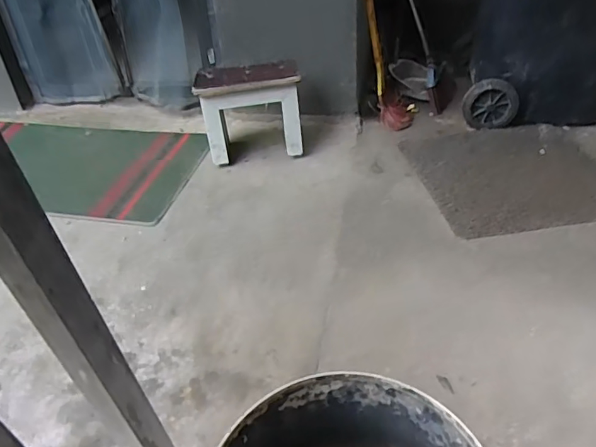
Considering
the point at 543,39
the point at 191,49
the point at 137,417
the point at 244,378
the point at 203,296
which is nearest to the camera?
the point at 137,417

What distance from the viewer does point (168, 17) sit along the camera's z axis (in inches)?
65.50

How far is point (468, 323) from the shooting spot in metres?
1.09

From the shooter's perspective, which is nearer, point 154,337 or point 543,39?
point 154,337

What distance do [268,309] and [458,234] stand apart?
53.1 centimetres

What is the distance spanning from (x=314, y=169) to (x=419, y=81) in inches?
28.16

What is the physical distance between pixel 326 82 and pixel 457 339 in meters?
0.97

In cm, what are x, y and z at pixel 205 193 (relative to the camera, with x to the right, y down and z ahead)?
(-27.8, -9.0, 150.9)

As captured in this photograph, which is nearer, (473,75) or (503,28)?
(503,28)

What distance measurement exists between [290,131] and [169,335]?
0.74 m

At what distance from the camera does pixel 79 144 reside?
1748mm

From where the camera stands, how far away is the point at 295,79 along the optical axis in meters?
1.46

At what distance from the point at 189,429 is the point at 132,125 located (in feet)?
3.98

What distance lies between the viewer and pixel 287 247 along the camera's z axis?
1.29 meters

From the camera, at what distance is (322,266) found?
4.041 ft

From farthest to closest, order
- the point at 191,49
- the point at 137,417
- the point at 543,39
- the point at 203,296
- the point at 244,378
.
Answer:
the point at 191,49
the point at 543,39
the point at 203,296
the point at 244,378
the point at 137,417

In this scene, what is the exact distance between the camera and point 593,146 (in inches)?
64.85

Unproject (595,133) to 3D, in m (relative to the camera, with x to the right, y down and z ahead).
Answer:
(0.999, -0.304, 1.693)

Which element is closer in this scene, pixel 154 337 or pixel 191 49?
pixel 154 337

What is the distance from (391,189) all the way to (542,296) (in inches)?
19.37

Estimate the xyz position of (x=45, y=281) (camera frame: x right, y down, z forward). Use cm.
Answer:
(-24.7, 5.6, 49.2)

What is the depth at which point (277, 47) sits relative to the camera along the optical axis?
5.374 feet

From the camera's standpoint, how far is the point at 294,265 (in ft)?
4.08
